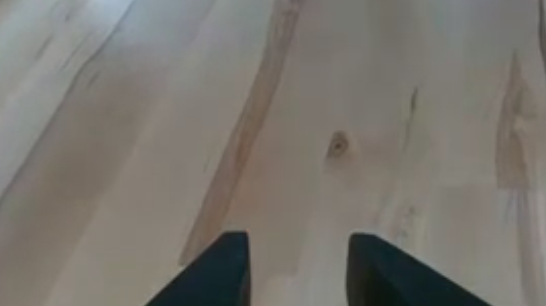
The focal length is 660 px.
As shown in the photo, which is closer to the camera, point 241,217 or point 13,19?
point 241,217

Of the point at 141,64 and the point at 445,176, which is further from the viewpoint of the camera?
the point at 141,64

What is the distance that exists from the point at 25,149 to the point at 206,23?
0.115 meters

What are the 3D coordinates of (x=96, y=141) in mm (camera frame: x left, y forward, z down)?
(77, 282, -5)

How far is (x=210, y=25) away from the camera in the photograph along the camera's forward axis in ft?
1.120

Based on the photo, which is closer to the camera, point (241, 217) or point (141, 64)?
point (241, 217)

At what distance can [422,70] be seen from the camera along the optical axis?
27.7 centimetres

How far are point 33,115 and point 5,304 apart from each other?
0.382 feet

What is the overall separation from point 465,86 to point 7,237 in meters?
0.186

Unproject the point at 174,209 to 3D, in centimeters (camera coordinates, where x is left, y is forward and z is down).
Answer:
(3.6, 24.0, 2.0)

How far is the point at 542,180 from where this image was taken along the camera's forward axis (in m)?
0.218

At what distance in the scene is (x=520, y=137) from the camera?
236 mm

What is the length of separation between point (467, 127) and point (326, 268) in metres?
0.080

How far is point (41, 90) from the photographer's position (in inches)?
12.78

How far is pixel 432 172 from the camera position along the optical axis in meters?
0.230

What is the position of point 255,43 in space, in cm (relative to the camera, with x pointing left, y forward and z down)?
(0.9, 31.8, -5.2)

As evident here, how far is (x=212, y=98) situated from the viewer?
0.953 feet

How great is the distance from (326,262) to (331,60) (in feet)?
0.378

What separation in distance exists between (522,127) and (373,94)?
0.195ft

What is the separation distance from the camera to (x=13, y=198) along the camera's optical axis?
10.34 inches

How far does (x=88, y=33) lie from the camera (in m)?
0.365
